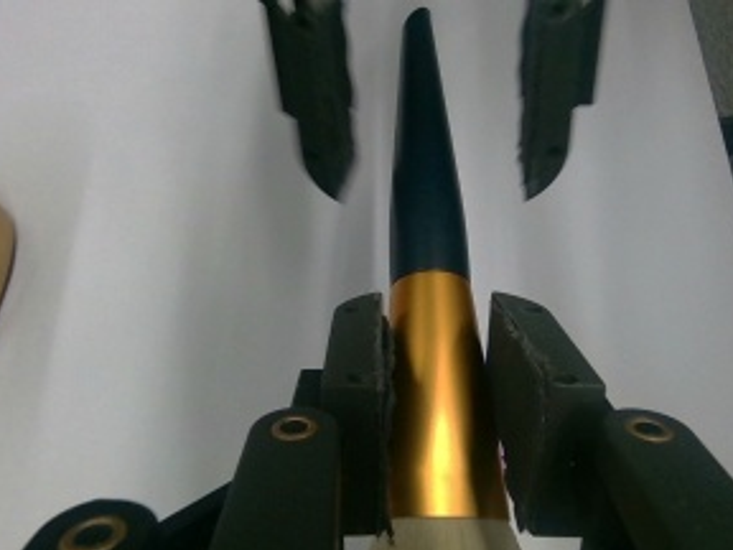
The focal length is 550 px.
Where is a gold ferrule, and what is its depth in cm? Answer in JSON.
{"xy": [446, 485], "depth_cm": 7.9}
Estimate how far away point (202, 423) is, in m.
0.210
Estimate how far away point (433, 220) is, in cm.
10.0
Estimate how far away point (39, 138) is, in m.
0.262
